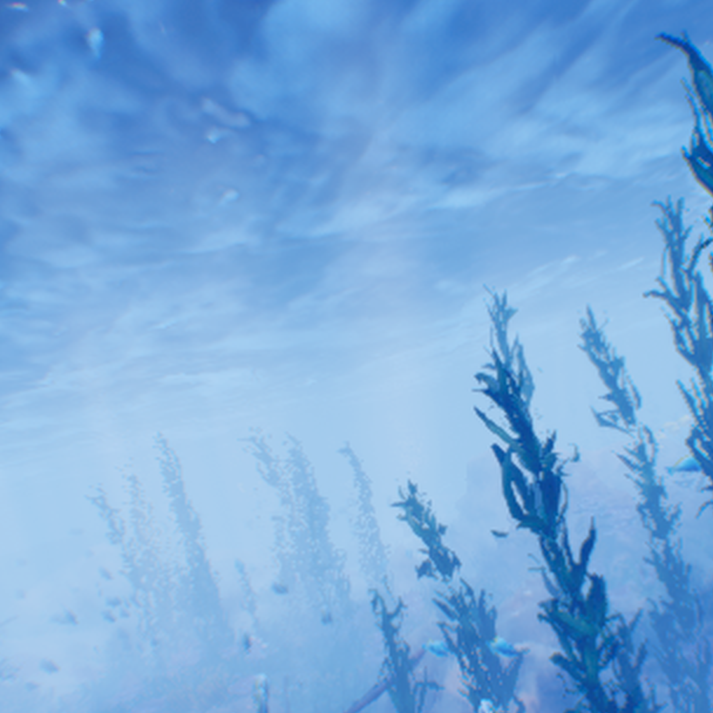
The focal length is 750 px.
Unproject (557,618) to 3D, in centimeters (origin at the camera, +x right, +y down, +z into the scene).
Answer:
(211, 273, 732)

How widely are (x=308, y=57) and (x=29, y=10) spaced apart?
3967mm

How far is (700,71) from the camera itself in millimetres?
6115

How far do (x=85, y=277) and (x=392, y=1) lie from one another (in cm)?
1207

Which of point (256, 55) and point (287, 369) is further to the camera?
point (287, 369)

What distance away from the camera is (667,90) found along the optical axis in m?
16.9

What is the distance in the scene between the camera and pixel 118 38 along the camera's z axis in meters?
11.4

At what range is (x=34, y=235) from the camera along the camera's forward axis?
17.4 meters

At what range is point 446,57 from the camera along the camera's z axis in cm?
1357

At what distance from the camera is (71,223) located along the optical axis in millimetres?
17168

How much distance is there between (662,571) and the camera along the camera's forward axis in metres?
11.8

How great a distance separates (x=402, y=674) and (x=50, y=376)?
78.2 feet

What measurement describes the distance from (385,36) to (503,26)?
6.69ft

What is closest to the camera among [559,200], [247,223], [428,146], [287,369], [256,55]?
[256,55]

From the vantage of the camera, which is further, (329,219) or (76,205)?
(329,219)

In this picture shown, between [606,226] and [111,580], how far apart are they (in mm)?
37211

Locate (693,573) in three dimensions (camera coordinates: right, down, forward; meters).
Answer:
(9.76, 6.27, 19.90)

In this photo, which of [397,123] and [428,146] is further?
[428,146]

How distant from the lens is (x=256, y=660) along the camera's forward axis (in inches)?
911

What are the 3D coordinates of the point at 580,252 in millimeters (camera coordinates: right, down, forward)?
(9639, -4278, 31431)

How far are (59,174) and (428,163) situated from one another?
775cm

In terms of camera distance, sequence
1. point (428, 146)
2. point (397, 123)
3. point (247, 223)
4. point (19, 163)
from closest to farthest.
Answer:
point (19, 163) → point (397, 123) → point (428, 146) → point (247, 223)

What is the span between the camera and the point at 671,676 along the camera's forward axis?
11910 mm
